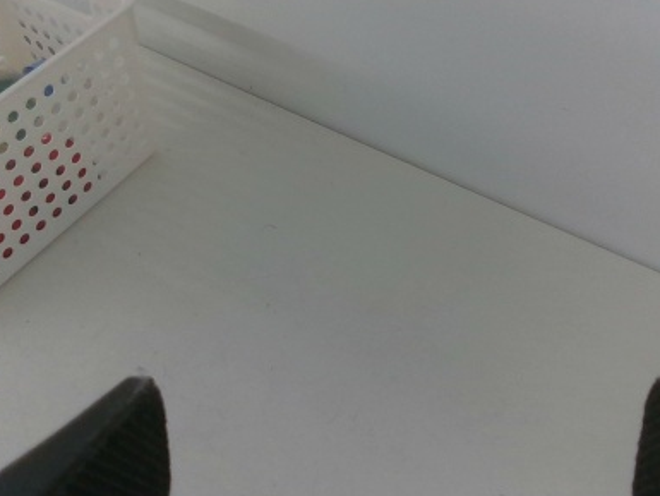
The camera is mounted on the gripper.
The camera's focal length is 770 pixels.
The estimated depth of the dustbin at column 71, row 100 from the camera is 545 millimetres.
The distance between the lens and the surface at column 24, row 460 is 93 millimetres.
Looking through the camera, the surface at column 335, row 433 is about 491 millimetres away.
